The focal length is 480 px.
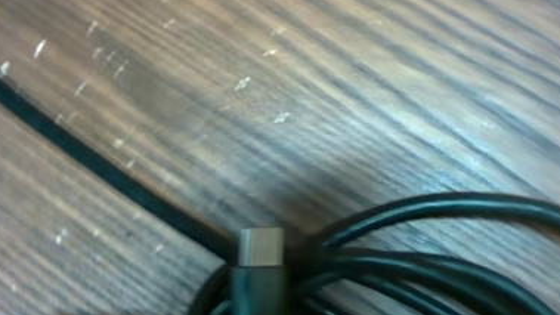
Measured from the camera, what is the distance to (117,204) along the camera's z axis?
11.7 cm

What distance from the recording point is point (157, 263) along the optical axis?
0.374 ft

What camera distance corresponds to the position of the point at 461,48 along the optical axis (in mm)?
116

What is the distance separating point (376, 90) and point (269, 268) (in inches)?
2.12

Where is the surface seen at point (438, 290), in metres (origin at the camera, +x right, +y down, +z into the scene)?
(0.035, 0.029, 0.103)

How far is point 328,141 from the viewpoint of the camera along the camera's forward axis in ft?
0.38

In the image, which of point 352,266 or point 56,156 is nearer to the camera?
point 352,266

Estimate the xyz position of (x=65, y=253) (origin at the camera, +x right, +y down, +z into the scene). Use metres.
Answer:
(-0.052, 0.024, 0.117)

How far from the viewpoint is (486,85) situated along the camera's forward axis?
0.11 meters

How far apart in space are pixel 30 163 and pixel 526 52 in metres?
0.12

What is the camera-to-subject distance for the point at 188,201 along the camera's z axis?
116mm

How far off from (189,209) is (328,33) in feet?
0.18

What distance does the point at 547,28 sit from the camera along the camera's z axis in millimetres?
114

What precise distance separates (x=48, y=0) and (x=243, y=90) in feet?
0.19

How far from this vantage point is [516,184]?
109 millimetres

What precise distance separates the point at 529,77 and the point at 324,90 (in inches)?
1.91

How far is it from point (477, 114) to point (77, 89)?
0.323ft

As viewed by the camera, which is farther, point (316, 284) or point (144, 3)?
point (144, 3)

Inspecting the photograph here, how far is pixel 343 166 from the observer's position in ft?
0.37

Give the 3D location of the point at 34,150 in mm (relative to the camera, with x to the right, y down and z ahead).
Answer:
(-61, -2, 122)
